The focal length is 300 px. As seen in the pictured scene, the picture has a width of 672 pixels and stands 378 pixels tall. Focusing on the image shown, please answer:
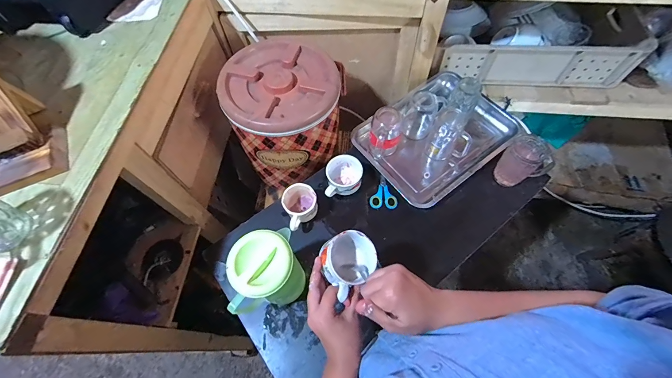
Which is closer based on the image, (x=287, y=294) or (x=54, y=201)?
(x=54, y=201)

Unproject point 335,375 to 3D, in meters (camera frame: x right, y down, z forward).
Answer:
(-0.001, 0.253, 0.410)

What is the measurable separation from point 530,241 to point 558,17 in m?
0.920

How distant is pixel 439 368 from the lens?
27.1 cm

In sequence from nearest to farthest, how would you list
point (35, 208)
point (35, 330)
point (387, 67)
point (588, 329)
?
point (588, 329)
point (35, 330)
point (35, 208)
point (387, 67)

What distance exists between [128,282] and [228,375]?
79.3 centimetres

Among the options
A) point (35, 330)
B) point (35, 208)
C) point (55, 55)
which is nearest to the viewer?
point (35, 330)

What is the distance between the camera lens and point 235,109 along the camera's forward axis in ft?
2.090

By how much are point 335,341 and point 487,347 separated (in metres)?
0.217

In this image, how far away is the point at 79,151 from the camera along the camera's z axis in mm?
493

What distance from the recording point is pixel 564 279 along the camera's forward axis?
131.0 cm

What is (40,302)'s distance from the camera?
1.316 ft

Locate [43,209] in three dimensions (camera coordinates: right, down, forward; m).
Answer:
(-0.432, 0.030, 0.445)

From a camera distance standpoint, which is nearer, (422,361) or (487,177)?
(422,361)

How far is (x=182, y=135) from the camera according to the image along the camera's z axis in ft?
2.210

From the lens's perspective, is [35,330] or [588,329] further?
[35,330]

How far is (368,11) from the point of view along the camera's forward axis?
0.738 metres

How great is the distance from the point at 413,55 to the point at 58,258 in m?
0.870

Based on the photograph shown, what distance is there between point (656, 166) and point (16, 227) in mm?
2046

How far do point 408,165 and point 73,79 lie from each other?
2.509ft

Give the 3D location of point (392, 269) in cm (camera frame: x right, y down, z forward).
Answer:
(7.3, 10.5, 39.0)

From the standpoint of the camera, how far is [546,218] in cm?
143.5

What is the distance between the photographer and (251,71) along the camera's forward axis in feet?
2.259
